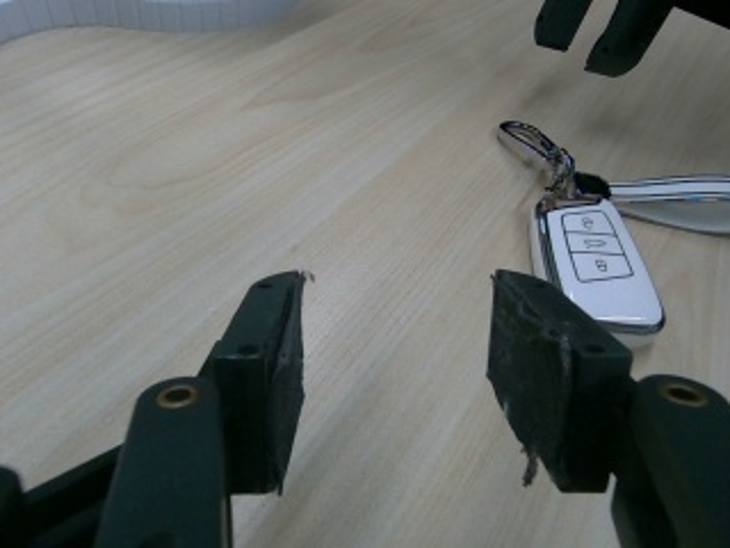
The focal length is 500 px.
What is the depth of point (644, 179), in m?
0.244
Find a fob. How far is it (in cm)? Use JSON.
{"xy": [587, 261], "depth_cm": 17.8}
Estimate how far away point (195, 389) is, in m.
0.070
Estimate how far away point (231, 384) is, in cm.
7.3
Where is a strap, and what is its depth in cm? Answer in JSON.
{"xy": [715, 204], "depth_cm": 21.5}
